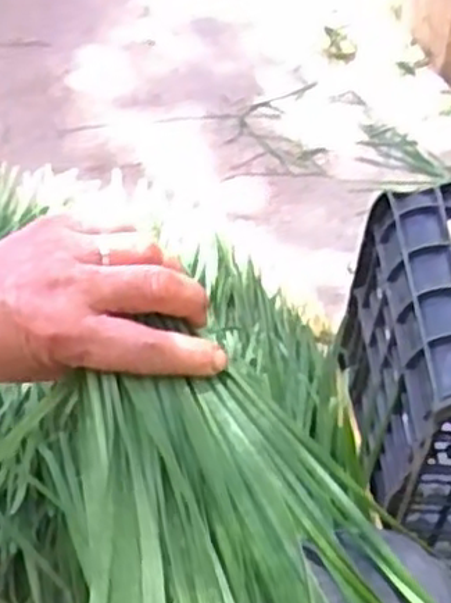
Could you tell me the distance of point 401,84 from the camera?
1570 millimetres

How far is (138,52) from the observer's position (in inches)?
62.45

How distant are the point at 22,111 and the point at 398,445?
93.6 centimetres

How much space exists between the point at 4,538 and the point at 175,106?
92.4 cm

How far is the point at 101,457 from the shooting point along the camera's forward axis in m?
0.40

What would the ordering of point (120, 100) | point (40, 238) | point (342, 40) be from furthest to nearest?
1. point (342, 40)
2. point (120, 100)
3. point (40, 238)

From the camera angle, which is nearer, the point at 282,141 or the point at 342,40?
the point at 282,141

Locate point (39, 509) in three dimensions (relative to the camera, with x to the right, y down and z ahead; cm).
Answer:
(-16.2, 18.1, 75.0)

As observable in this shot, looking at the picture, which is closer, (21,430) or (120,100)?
(21,430)

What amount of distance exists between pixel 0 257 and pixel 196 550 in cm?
16.9

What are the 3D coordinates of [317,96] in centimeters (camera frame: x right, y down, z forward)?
(15.7, -34.3, 153.9)

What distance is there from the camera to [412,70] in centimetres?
160.1

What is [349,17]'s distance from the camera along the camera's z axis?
174.6 cm

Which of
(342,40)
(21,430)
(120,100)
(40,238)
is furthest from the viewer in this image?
(342,40)

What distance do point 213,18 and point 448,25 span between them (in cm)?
42.8

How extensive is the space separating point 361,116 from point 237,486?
1.19 m

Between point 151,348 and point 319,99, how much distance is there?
3.941 feet

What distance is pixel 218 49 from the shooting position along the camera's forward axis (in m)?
1.61

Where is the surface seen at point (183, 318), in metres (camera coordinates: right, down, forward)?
(-0.020, 0.009, 0.431)

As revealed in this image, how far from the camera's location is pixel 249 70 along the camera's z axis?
1544 millimetres

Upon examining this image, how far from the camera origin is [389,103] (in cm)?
152.3

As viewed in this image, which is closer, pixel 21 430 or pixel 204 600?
pixel 204 600

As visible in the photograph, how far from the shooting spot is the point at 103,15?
1.69m
